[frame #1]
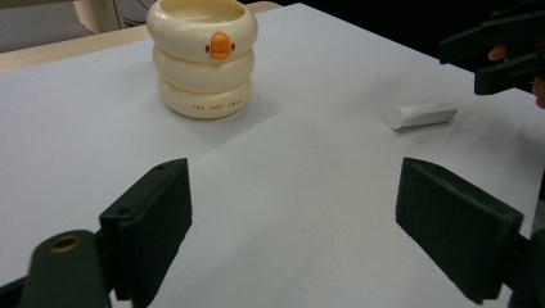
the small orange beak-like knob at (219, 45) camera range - 23.7 centimetres
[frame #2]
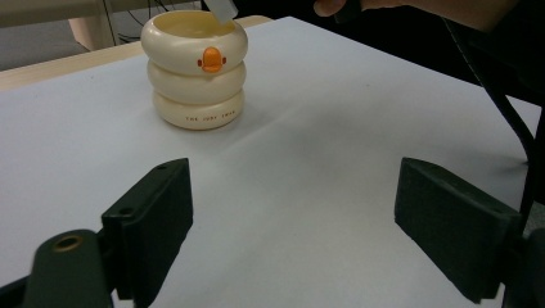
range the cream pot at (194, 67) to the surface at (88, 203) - 14.6 centimetres
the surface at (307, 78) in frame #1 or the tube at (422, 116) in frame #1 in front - The tube at (422, 116) in frame #1
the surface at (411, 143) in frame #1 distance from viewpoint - 31.9 centimetres
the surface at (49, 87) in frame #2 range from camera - 33.8 centimetres
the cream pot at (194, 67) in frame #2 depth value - 25.1 centimetres
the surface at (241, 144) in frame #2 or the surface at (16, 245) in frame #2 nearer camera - The surface at (16, 245) in frame #2
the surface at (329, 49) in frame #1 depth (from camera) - 47.6 centimetres
